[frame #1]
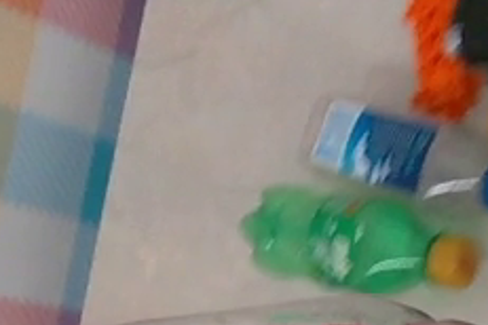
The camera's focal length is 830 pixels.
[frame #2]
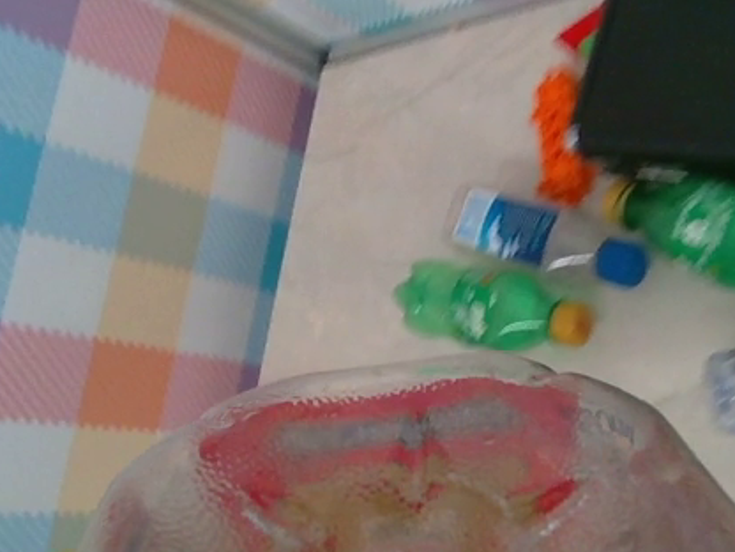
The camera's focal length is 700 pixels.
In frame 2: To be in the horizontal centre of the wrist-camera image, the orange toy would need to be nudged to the left.
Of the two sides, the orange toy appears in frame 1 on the right.
